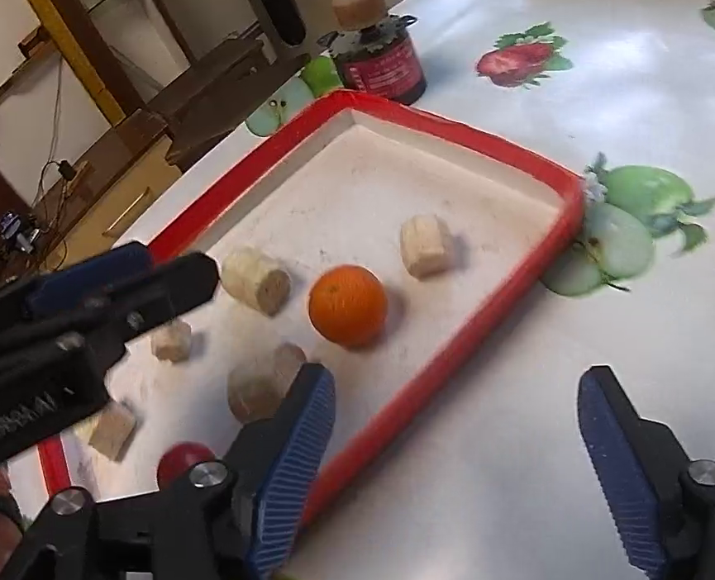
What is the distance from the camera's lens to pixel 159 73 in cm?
191.7

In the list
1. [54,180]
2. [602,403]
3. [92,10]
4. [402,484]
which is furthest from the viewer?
[54,180]

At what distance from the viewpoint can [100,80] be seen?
67.73 inches

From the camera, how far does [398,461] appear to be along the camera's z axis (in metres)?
0.199

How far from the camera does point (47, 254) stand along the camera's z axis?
1526 millimetres

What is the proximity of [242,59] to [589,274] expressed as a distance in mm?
1460

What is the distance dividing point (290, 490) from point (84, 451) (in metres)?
0.253

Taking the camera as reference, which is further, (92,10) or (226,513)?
(92,10)

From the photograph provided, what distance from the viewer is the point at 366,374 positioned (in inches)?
8.97

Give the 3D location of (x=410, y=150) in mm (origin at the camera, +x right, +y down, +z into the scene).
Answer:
(32, -86, 307)

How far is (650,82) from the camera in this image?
0.860 feet

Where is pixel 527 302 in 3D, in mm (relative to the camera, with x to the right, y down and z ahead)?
(75, 6, 216)

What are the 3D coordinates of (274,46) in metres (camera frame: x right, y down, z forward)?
(-0.368, -0.966, 1.879)

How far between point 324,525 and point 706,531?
0.165 metres

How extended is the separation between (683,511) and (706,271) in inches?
6.36

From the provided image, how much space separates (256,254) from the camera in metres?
0.273

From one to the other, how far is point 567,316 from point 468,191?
96 mm

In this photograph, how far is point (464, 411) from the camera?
200 millimetres

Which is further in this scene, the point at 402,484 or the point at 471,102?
the point at 471,102

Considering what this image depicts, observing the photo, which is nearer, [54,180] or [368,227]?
[368,227]

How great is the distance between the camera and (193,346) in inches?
11.20

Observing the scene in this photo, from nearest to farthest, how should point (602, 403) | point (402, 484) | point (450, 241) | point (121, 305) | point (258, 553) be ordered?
point (258, 553), point (602, 403), point (121, 305), point (402, 484), point (450, 241)

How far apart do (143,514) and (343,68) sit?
0.316 m
